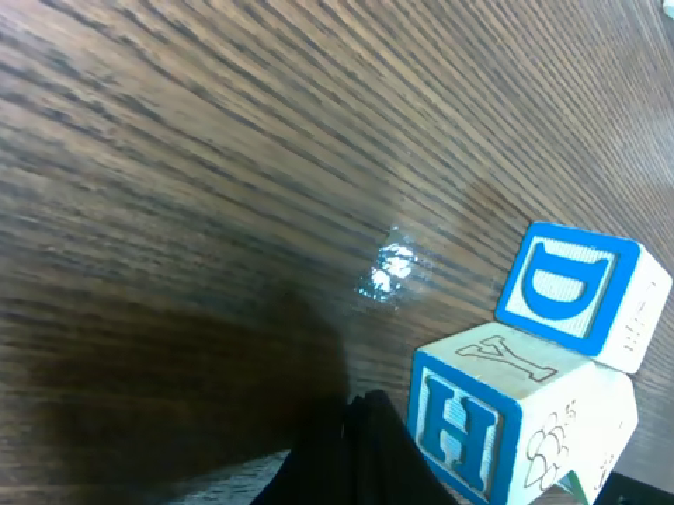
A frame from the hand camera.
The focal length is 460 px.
- For my lab report, what is the width of the pale cube near 589,285 (inches)? Use a full sentence.
- For the pale cube near 589,285, the width is 1.5 inches.
